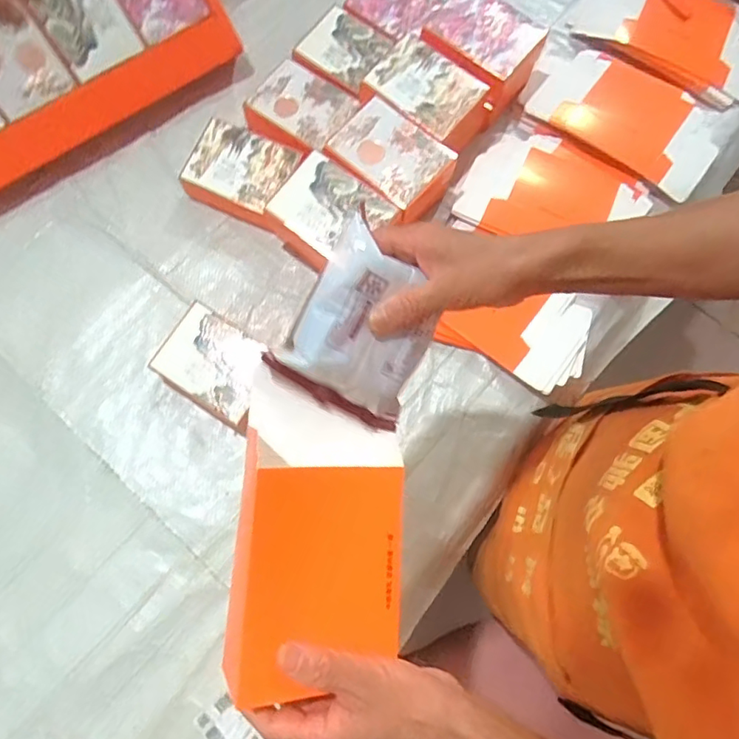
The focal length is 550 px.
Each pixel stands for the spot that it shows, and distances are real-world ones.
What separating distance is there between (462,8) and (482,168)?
0.203m

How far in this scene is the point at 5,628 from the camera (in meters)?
0.612

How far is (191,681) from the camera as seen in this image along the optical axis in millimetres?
603

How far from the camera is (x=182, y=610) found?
0.622 m

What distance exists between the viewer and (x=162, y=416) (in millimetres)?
677

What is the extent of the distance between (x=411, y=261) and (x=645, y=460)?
0.220m

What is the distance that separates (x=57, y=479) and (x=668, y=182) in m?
0.864

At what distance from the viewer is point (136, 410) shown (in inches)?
26.68

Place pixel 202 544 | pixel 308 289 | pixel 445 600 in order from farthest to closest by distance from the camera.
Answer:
pixel 445 600
pixel 308 289
pixel 202 544

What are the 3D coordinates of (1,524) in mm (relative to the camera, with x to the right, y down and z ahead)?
(-433, 182, 646)

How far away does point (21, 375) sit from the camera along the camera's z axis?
2.236 feet

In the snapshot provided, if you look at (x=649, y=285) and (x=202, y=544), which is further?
(x=202, y=544)

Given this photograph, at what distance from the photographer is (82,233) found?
722 millimetres

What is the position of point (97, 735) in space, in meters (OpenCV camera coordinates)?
(-0.291, 0.393, 0.590)

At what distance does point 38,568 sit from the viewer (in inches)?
24.86

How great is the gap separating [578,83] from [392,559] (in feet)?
2.503

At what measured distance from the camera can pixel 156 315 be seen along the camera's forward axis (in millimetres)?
707

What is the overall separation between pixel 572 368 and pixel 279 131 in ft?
1.603

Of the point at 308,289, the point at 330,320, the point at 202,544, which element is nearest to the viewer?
the point at 330,320

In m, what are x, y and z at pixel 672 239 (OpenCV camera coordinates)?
(0.193, -0.083, 0.350)

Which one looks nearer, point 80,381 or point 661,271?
point 661,271

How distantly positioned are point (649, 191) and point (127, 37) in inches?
28.16
